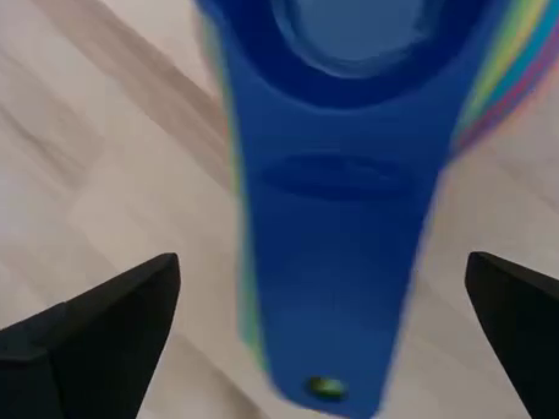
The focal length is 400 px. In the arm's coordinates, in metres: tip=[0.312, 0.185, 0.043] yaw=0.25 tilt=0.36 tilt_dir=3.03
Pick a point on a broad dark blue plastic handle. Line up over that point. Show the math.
Broad dark blue plastic handle: at (343, 137)
Where the gripper would land: (321, 268)
Error right in the image: about 0.009 m
Error up in the image: about 0.037 m
Image right, in the arm's axes = (cos(yaw), sin(yaw)) = (cos(0.25), sin(0.25)) = (0.969, 0.247)
Image up, in the arm's axes = (-sin(yaw), cos(yaw)) = (-0.247, 0.969)
Move = error right * image right + error up * image up = 0.009 * (0.969, 0.247) + 0.037 * (-0.247, 0.969) = (0.000, 0.038) m
New position = tip + move = (0.312, 0.185) + (0.000, 0.038) = (0.312, 0.223) m
Distance to move = sqrt(0.000^2 + 0.038^2) = 0.038 m
Lined up before moving (within 0.02 m)? 0.038 >= 0.02, so no
